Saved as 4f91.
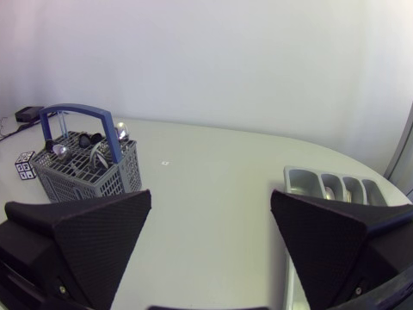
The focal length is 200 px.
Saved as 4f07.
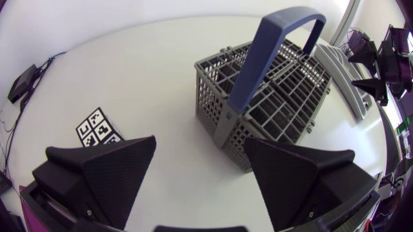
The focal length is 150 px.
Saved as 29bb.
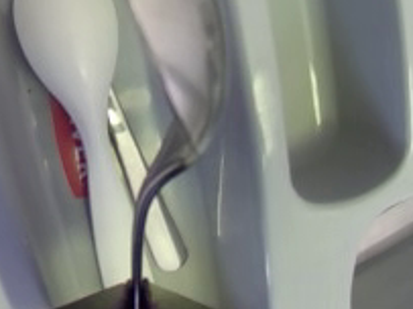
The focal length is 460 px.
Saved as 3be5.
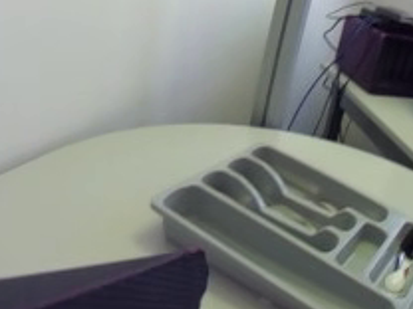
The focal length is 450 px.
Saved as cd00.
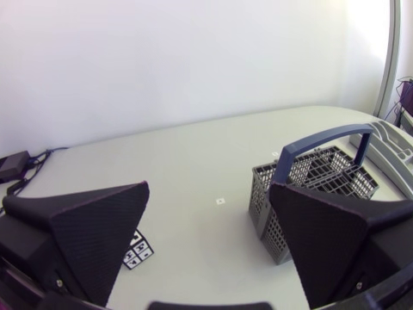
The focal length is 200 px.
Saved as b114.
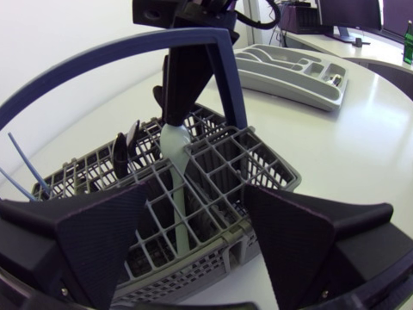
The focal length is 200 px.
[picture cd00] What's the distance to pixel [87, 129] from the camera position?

I'd estimate 62.7 centimetres.

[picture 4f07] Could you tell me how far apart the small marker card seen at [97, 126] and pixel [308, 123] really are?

Roughly 28.0 centimetres.

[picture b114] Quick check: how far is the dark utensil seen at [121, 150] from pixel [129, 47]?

About 10.4 centimetres, straight-line.

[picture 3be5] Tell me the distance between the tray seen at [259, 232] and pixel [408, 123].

Estimated: 73.7 centimetres.

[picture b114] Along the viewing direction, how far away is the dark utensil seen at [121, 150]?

The depth is 16.7 centimetres.

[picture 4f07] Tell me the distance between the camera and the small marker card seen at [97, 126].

That's 17.9 centimetres.

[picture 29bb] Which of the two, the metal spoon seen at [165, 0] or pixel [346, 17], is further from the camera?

Farther: pixel [346, 17]

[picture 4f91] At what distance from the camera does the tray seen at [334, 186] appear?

Maybe 39.7 centimetres.

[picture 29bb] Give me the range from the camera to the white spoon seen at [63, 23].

I'd estimate 11.0 centimetres.

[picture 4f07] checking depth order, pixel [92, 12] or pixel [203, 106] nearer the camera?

That's pixel [203, 106].

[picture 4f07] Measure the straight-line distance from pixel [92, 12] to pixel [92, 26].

It comes to 6.6 centimetres.

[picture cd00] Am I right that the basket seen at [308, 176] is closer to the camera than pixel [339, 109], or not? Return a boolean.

True

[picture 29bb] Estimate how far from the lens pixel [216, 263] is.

Around 14.3 centimetres.

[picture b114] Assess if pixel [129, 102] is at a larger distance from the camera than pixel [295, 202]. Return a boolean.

True

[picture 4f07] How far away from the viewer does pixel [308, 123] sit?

The depth is 13.2 centimetres.

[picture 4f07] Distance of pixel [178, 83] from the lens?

Roughly 31.1 centimetres.

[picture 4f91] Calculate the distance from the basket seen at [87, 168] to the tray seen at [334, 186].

It's about 52.6 centimetres.

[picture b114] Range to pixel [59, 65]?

About 6.6 centimetres.

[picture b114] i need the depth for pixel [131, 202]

8.5 centimetres.

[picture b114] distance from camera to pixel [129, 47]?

Close to 8.6 centimetres.

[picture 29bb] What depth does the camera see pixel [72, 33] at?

11.1 centimetres from the camera.

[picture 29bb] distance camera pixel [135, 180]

13.5 centimetres, roughly.

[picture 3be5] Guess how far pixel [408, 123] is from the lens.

That's 113.5 centimetres.

